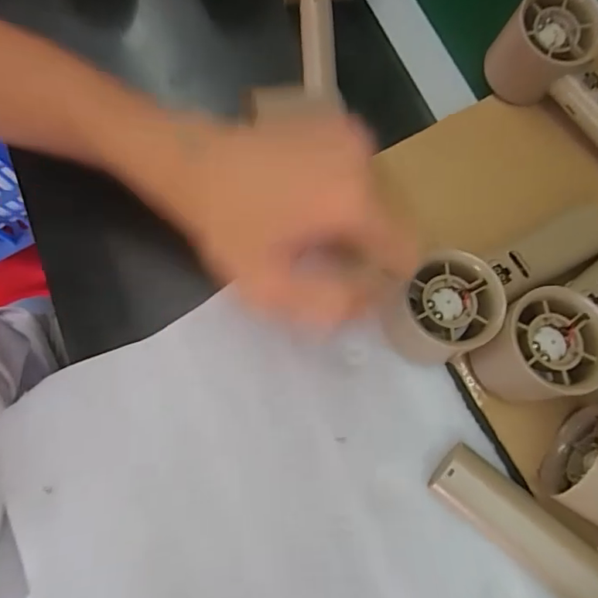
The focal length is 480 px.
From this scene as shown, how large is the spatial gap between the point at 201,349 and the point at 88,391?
75 millimetres

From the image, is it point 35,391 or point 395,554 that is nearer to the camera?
point 395,554

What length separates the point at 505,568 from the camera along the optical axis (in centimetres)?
27.3

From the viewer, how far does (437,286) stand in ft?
0.898

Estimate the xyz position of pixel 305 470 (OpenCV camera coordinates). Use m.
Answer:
(0.004, 0.106, 0.305)

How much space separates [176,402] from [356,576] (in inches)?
5.87

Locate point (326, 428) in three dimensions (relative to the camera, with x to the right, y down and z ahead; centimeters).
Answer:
(1.8, 8.2, 31.0)

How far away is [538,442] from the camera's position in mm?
297

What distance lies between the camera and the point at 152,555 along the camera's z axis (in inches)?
11.41

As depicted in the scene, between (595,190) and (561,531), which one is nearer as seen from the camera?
(561,531)

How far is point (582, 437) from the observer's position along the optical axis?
275 millimetres

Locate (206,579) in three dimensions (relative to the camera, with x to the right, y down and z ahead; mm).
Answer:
(-53, 161, 288)

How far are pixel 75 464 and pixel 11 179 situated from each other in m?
0.394

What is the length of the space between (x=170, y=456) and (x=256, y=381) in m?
0.070

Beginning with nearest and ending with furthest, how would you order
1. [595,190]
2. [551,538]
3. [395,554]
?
[551,538] → [395,554] → [595,190]

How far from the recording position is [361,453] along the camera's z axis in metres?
0.302

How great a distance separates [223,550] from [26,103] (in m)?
0.287

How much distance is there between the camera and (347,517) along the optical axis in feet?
0.959

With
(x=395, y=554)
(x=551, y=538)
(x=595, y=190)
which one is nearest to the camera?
(x=551, y=538)

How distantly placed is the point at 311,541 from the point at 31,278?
661 mm

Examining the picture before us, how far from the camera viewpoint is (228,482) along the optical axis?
1.005ft

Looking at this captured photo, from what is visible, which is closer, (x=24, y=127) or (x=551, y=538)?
(x=551, y=538)

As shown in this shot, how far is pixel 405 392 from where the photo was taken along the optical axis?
0.305 meters
